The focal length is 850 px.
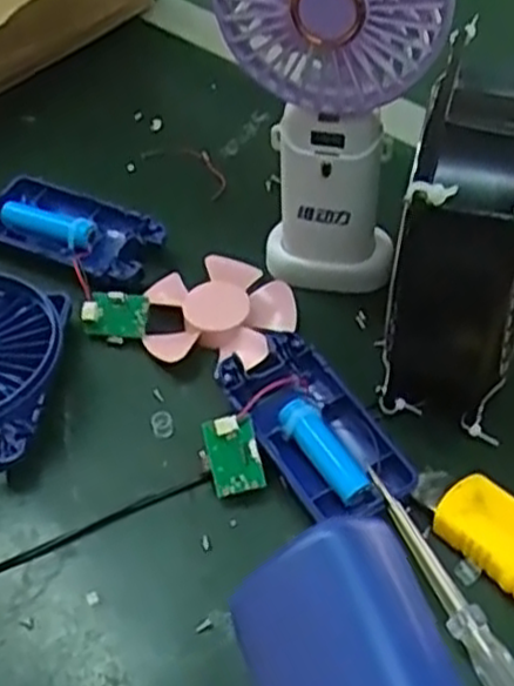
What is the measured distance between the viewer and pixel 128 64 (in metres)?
0.568

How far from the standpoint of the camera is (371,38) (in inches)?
13.01

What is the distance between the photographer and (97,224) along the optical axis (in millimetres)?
439

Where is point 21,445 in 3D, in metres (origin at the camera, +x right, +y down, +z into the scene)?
(-0.096, 0.042, 0.351)

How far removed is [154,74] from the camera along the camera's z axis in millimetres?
555

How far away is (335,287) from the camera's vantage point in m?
0.423

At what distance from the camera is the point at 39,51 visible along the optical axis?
53.2 centimetres

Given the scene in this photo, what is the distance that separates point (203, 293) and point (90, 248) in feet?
0.226

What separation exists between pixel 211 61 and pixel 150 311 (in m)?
0.228

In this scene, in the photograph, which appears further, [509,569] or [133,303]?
[133,303]

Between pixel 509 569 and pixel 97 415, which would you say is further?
pixel 97 415

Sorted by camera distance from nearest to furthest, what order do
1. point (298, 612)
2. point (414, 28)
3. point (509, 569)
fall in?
point (298, 612), point (509, 569), point (414, 28)

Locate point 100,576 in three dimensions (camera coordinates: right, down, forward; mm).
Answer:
(-60, 89, 326)

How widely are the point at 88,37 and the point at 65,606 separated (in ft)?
1.271

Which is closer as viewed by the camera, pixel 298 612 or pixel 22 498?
pixel 298 612

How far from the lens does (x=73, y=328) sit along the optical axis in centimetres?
40.6

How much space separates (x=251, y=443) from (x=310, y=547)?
160 mm

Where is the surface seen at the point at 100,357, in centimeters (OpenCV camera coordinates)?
(-7.3, 0.7, 40.1)

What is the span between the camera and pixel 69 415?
377mm

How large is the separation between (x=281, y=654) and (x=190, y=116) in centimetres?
39.4

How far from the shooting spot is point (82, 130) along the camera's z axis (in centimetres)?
50.9

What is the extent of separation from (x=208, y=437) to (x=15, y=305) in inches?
4.42

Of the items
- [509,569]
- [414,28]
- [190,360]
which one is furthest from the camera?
[190,360]
